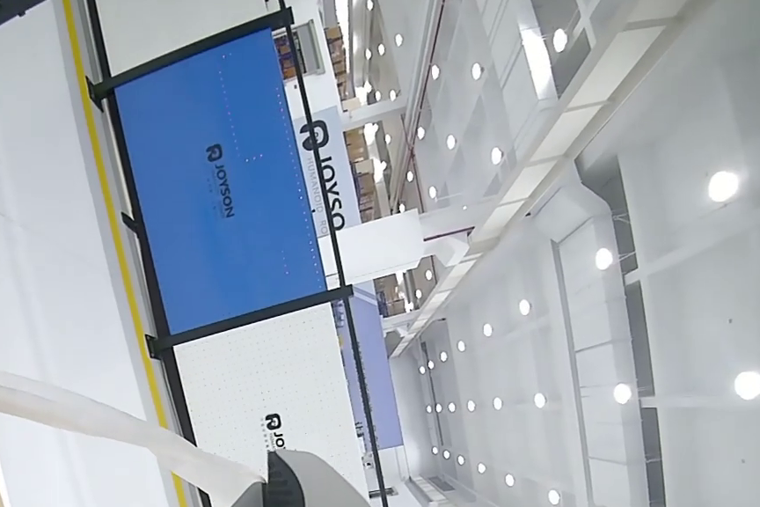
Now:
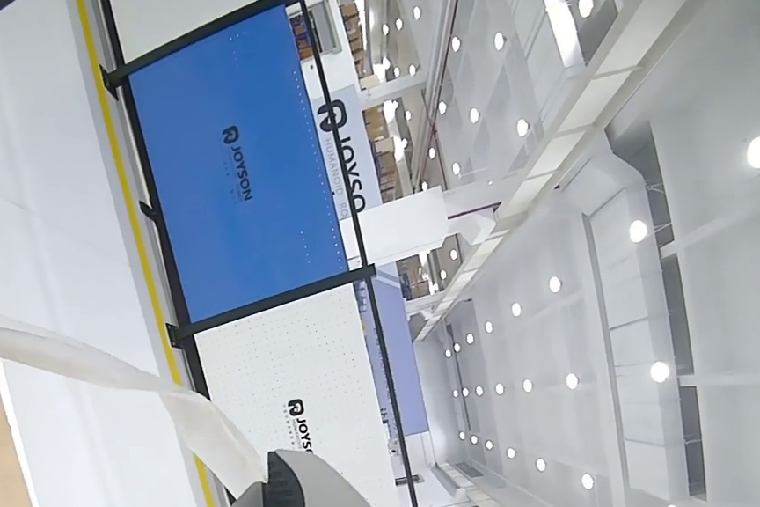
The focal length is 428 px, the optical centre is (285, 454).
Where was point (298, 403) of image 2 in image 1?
[275, 417]
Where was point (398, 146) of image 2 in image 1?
[378, 168]
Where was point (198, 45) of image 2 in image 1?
[185, 63]
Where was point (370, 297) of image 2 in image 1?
[347, 315]
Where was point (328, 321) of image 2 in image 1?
[306, 338]
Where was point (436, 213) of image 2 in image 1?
[413, 234]
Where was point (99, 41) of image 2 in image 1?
[86, 54]
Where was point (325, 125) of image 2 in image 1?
[306, 144]
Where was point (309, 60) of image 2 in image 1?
[292, 80]
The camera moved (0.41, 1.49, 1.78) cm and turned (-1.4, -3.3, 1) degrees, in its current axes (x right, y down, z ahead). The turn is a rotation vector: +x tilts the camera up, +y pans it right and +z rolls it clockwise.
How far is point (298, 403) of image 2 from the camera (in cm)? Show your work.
In image 1: (275, 417)
Lens distortion: small
With the camera's turn undone = (275, 417) rotated by (1.4, 3.3, -1) degrees = (299, 406)
Shift in y = 406 − 403 = 3 px, too small to triangulate
Depth ≈ 194.6 cm
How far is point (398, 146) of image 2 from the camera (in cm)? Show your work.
In image 1: (378, 168)
Lens distortion: too large to triangulate
Depth ≈ 589.3 cm
